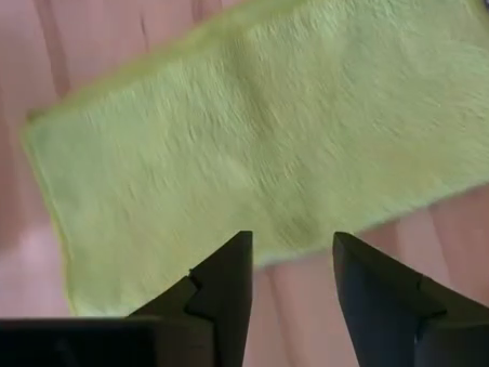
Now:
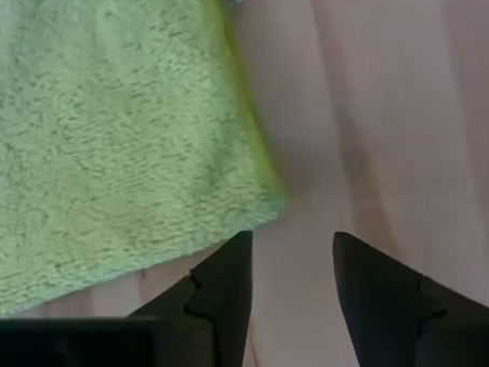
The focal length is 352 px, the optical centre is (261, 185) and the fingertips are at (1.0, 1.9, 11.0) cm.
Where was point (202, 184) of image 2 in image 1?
out of view
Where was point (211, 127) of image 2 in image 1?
out of view
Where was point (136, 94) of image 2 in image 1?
[435, 82]
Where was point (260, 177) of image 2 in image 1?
out of view
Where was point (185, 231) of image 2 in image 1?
out of view
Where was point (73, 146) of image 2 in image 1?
[387, 120]
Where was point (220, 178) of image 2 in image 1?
out of view
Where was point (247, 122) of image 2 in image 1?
out of view
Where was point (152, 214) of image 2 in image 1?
[461, 158]
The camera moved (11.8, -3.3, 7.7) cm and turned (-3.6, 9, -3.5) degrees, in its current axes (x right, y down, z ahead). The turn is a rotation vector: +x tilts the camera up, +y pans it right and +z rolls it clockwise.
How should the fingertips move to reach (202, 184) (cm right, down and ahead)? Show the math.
In image 1: out of view, so can't triangulate
Depth ≈ 12.4 cm
Right of the camera = (x − centre x) × depth ÷ focal length = (202 − 261) × 12.4 ÷ 352 = -2.1 cm
Down from the camera = (y − centre y) × depth ÷ focal length = (184 − 185) × 12.4 ÷ 352 = 0.0 cm
From the fingertips = (right, down, depth) − fingertips = (-2.1, 0.0, 12.4) − (1.0, 1.9, 11.0) = (-3.1, -1.9, 1.4) cm
Between the fingers? no
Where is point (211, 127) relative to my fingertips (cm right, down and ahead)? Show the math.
In image 1: out of view, so can't triangulate
Depth ≈ 12.3 cm
Right of the camera = (x − centre x) × depth ÷ focal length = (211 − 261) × 12.3 ÷ 352 = -1.7 cm
Down from the camera = (y − centre y) × depth ÷ focal length = (127 − 185) × 12.3 ÷ 352 = -2.0 cm
From the fingertips = (right, down, depth) − fingertips = (-1.7, -2.0, 12.3) − (1.0, 1.9, 11.0) = (-2.7, -3.9, 1.3) cm
Between the fingers? no
